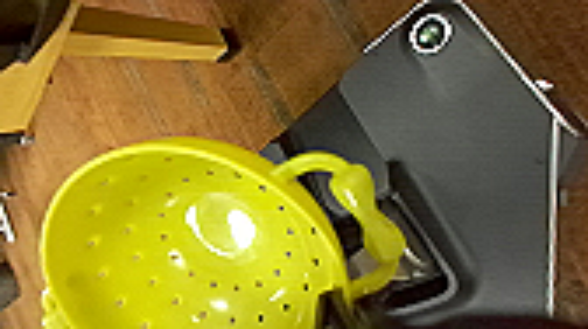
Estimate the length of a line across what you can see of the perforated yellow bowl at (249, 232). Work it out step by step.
Real span ≈ 15.1 cm
Edge pixels: (43, 232), (397, 232)
Apparent span = 397 − 43 = 354 px
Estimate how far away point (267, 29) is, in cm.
95.8
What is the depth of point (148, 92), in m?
1.38
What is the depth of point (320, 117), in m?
0.67
